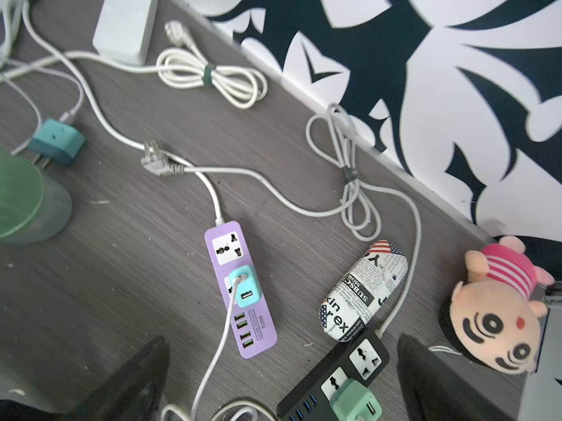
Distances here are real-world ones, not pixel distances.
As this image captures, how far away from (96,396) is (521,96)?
438mm

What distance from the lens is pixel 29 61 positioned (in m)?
0.370

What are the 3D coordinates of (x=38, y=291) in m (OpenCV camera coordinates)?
(-0.295, 0.093, 0.297)

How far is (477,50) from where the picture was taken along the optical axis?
0.886ft

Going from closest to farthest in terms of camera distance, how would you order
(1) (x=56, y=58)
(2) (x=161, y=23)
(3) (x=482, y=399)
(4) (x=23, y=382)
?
(3) (x=482, y=399) → (4) (x=23, y=382) → (1) (x=56, y=58) → (2) (x=161, y=23)

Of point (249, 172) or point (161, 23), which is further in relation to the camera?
point (161, 23)

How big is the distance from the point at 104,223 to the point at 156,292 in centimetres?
11.4

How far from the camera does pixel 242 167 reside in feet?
1.245

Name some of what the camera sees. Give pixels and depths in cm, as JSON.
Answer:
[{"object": "black power strip", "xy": [332, 378], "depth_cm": 29.6}, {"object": "newsprint-patterned case", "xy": [363, 290], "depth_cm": 32.0}, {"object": "pink plush toy", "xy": [492, 321], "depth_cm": 29.2}, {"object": "plugged teal adapter", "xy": [242, 288], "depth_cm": 25.9}]

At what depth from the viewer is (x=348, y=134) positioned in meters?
0.423

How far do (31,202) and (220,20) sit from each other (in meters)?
0.409

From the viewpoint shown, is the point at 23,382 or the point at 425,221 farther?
the point at 425,221

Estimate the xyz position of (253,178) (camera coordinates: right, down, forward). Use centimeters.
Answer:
(-4.4, -4.7, 37.7)

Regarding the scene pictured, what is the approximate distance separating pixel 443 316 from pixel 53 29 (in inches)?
29.03

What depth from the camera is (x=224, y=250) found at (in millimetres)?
312

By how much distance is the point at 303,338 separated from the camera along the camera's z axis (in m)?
0.326

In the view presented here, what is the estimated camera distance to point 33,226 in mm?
270

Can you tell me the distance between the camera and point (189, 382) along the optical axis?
0.962ft
